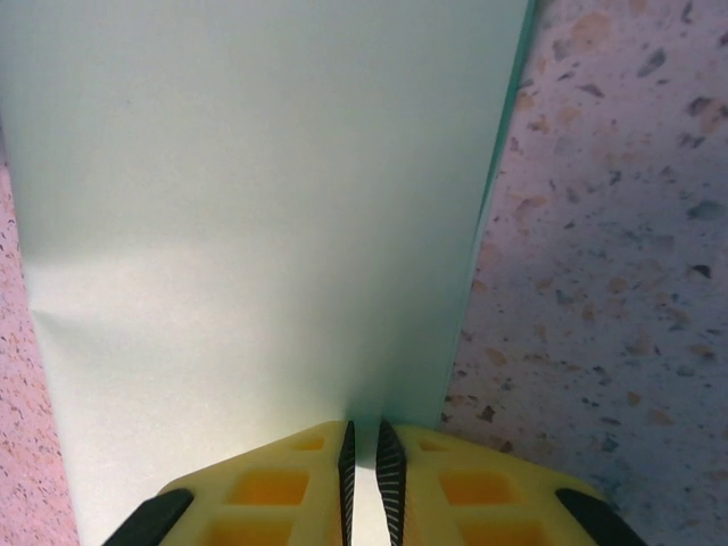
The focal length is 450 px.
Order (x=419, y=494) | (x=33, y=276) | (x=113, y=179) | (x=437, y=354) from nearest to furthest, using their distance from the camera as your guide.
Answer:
(x=419, y=494), (x=437, y=354), (x=113, y=179), (x=33, y=276)

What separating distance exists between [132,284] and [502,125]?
0.096 metres

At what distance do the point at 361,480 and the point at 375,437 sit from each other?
0.014 metres

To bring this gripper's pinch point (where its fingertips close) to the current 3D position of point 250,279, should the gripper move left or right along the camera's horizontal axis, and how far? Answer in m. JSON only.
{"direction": "left", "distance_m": 0.026}

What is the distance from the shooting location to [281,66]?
79 mm

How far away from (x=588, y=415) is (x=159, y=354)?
10.1 cm

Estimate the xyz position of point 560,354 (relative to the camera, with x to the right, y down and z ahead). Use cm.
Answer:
(3.2, 1.2, 7.2)

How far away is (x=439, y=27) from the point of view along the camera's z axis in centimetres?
6.6

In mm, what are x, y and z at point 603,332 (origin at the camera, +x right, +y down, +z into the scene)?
(37, 8, 68)

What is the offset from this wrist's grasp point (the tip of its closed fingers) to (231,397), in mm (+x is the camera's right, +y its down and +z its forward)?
(-34, -5, 16)

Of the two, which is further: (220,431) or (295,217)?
(220,431)

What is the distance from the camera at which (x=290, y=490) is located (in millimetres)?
69

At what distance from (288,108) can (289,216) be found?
2.0cm

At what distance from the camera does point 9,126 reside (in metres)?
0.120

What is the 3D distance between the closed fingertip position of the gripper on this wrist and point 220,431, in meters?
0.045

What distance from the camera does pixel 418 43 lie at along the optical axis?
0.068 metres

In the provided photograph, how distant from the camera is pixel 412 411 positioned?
87mm

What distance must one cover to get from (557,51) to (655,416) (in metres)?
0.056

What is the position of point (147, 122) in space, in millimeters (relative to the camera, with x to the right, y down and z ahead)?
(-48, -34, 97)

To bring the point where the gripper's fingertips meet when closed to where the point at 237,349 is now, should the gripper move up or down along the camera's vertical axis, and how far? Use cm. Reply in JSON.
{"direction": "up", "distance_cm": 1.8}

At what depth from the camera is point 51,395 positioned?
150 millimetres

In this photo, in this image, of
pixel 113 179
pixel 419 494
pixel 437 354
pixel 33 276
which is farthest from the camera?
pixel 33 276

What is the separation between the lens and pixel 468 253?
7.4 cm

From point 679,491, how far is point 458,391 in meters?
0.037

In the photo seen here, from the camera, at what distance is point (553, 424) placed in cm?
7.5

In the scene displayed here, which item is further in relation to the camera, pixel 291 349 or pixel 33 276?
pixel 33 276

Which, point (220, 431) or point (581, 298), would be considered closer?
point (581, 298)
